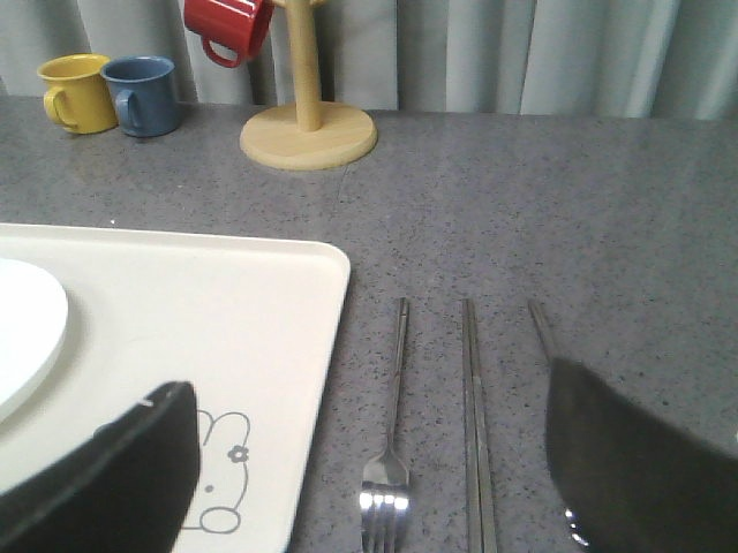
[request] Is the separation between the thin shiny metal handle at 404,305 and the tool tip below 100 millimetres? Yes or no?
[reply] No.
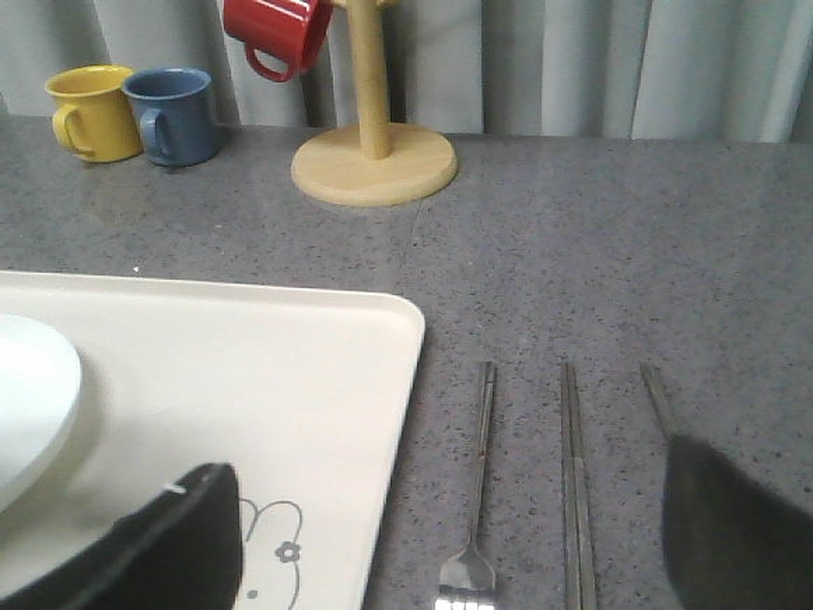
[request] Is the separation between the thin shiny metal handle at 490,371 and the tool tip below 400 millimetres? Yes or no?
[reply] Yes.
